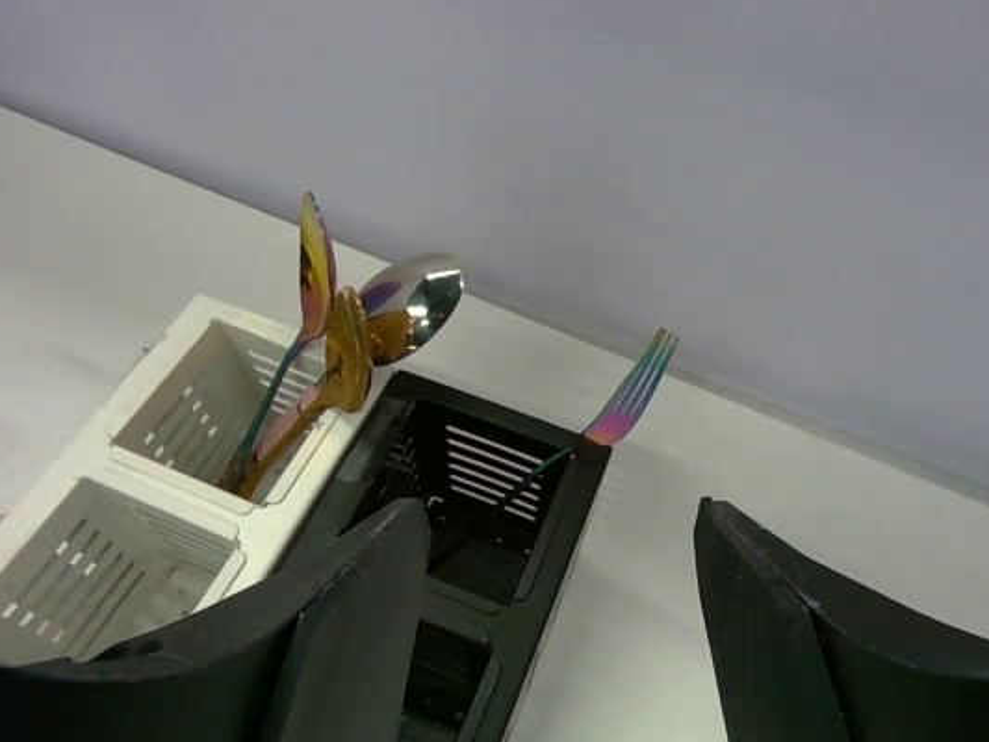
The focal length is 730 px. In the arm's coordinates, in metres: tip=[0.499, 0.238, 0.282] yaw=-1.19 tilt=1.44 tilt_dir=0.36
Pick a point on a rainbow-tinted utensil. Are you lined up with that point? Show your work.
Rainbow-tinted utensil: at (318, 271)
Going straight down, the gripper lands at: (517, 685)
Offset right in the picture ≈ -0.092 m
Offset up in the picture ≈ 0.154 m
Picture right, in the arm's axes = (cos(yaw), sin(yaw)) = (cos(-1.19), sin(-1.19)) = (0.372, -0.928)
Picture up, in the arm's axes = (-sin(yaw), cos(yaw)) = (0.928, 0.372)
Move = offset right * picture right + offset up * picture up = -0.092 * (0.372, -0.928) + 0.154 * (0.928, 0.372) = (0.109, 0.143) m
Goal = tip + move = (0.499, 0.238) + (0.109, 0.143) = (0.608, 0.381) m
Length of the move = sqrt(0.109^2 + 0.143^2) = 0.180 m
Lined up (within 0.02 m)? 0.180 >= 0.02, so no
